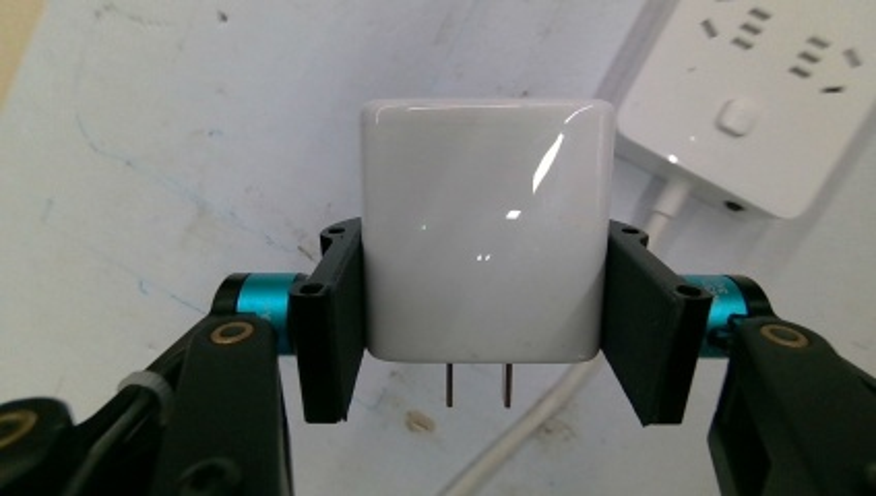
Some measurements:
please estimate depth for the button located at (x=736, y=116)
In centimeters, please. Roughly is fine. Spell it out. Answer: eighteen centimetres
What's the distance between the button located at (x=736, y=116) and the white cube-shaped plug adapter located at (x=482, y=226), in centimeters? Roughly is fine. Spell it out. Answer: fifteen centimetres
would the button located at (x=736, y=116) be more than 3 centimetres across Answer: no
